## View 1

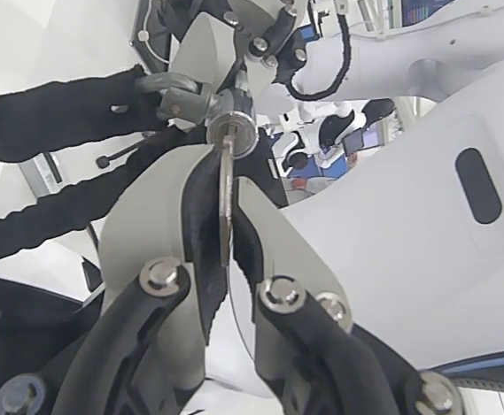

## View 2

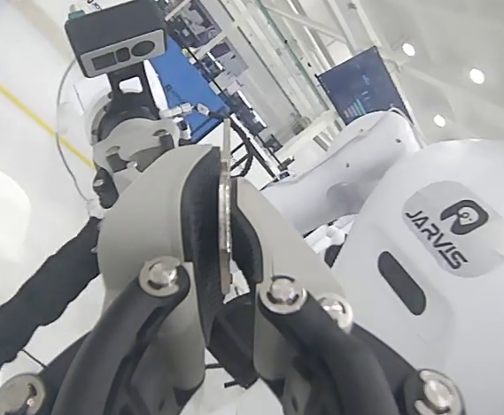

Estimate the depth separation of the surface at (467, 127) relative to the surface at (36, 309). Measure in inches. Approx. 219.6in.
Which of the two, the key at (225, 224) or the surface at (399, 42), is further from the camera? The surface at (399, 42).
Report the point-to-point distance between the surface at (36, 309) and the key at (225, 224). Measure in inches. Approx. 7.1in.
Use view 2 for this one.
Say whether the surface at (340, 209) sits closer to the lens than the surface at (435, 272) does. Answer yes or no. No.
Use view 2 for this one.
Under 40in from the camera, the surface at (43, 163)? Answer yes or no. No.
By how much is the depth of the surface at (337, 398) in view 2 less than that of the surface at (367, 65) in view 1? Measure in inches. 16.8in.
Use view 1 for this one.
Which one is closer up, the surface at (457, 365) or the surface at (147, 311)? The surface at (147, 311).
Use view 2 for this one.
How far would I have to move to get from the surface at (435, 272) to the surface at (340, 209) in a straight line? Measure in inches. Approx. 10.7in.
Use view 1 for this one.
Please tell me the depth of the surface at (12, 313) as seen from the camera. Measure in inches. Approx. 36.7in.
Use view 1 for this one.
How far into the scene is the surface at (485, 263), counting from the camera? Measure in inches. Approx. 12.8in.
